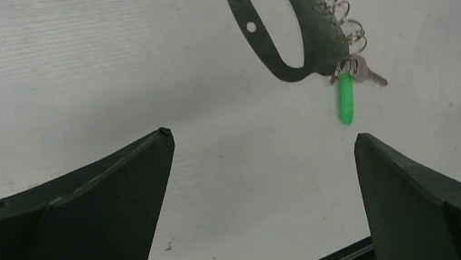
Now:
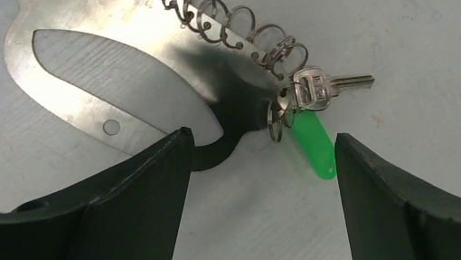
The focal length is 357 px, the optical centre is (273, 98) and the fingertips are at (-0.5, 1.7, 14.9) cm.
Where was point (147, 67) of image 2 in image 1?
[284, 6]
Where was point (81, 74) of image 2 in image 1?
out of view
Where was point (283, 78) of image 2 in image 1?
[347, 54]
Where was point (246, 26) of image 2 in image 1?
[342, 13]
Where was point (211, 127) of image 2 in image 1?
[299, 59]
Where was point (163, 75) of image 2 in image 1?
[289, 15]
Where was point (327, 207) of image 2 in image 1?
[335, 147]
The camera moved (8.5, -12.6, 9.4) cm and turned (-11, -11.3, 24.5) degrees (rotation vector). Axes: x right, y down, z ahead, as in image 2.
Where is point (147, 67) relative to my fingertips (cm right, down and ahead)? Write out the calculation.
Same point in image 1: (284, 6)
Lens distortion: small
Without the rotation = (284, 6) rotated by (11, 11.3, -24.5) degrees = (299, -83)
Disparity in x = 299 - 147 = 152 px
Pixels from centre = 299 - 273 = 26 px
Depth = (focal length * move right - pixels from centre * move ahead) / disparity = (357 * 8.5 - 26 * 9.4) / 152 = (3034.5 - 244.4) / 152 = 2790.1 / 152 = 18.4 cm
Right of the camera = (x - centre x) * depth / focal length = (147 - 273) * 18.4 / 357 = -6.5 cm
Down from the camera = (y - centre y) * depth / focal length = (67 - 98) * 18.4 / 357 = -1.6 cm
From the fingertips = (right, down, depth) - fingertips = (-6.5, -1.6, 18.4) - (-0.5, 1.7, 14.9) = (-6.0, -3.3, 3.5) cm
If I closed now, would that point be between the fingertips? no
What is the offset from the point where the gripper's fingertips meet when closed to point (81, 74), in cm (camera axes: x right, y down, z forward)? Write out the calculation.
Same point in image 1: out of view, so can't triangulate
Estimated depth ~ 17.6 cm
Right of the camera = (x - centre x) * depth / focal length = (81 - 273) * 17.6 / 357 = -9.5 cm
Down from the camera = (y - centre y) * depth / focal length = (74 - 98) * 17.6 / 357 = -1.2 cm
From the fingertips = (right, down, depth) - fingertips = (-9.5, -1.2, 17.6) - (-0.5, 1.7, 14.9) = (-9.0, -2.9, 2.7) cm
If I closed now, would that point be between the fingertips? no
